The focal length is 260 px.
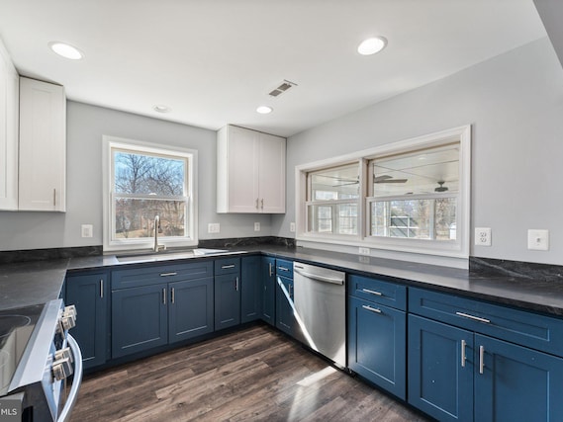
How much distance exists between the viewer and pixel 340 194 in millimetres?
3134

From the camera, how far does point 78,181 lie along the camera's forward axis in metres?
2.45

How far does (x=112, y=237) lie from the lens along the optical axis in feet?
8.65

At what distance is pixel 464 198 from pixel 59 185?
328cm

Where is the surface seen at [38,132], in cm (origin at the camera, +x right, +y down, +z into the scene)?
(-200, -64, 205)

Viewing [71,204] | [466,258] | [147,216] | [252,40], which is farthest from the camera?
[147,216]

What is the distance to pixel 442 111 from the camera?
216 cm

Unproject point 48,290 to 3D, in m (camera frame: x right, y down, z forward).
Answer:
(-1.26, 0.43, 1.35)

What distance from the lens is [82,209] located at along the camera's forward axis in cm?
247

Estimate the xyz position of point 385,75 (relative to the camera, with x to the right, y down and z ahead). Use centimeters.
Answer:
(81, -107, 210)

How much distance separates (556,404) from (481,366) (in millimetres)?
275

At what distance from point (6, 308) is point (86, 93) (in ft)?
6.54

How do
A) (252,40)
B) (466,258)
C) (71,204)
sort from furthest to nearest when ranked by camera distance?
(71,204) > (466,258) > (252,40)

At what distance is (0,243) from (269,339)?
8.40ft

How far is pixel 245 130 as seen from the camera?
3305 millimetres

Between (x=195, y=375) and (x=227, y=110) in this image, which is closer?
(x=195, y=375)

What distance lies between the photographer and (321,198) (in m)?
3.38

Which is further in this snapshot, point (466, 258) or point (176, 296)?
point (176, 296)

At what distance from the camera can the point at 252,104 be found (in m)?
2.59

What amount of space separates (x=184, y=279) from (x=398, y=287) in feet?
6.13

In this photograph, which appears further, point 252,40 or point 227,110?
point 227,110

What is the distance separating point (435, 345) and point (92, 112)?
3462mm

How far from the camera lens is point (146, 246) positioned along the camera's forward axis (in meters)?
2.83
